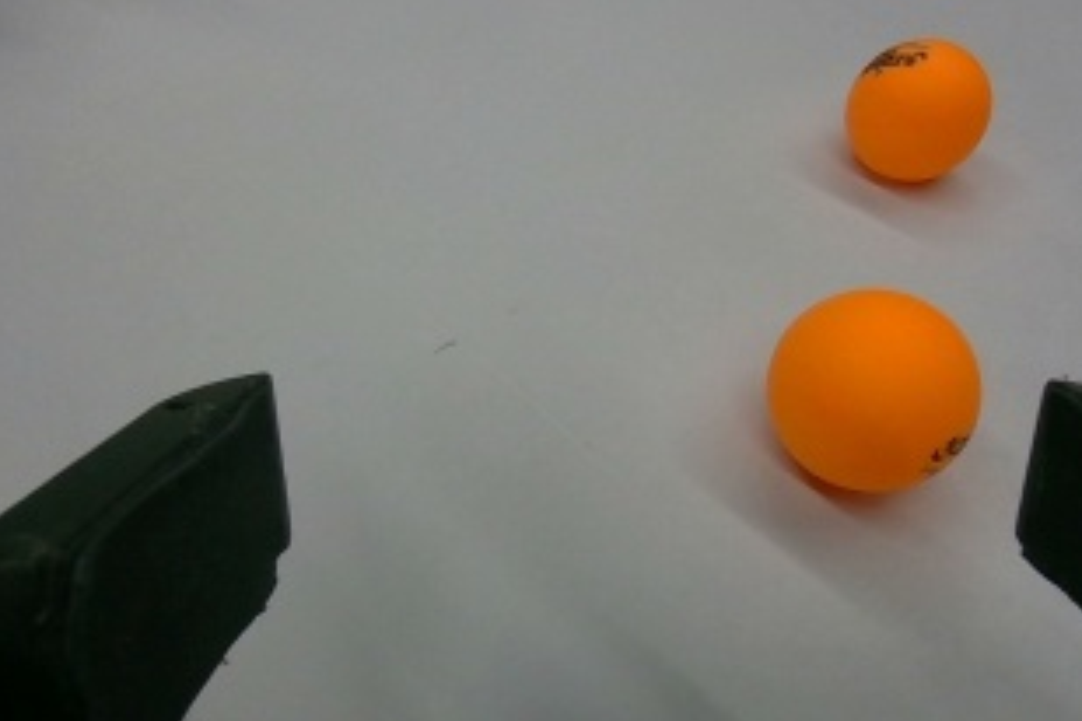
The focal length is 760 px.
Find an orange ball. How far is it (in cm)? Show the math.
Location: (873, 365)
Edge pixels: (768, 392), (978, 392)
Span in pixels = 978 - 768 = 210 px
True span: about 3.7 cm
Distance from the camera = focal length * true span / span in pixels = 760 * 3.7 / 210 = 13.4 cm
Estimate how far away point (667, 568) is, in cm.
14.5
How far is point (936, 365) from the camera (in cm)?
13.6
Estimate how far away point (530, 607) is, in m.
0.138
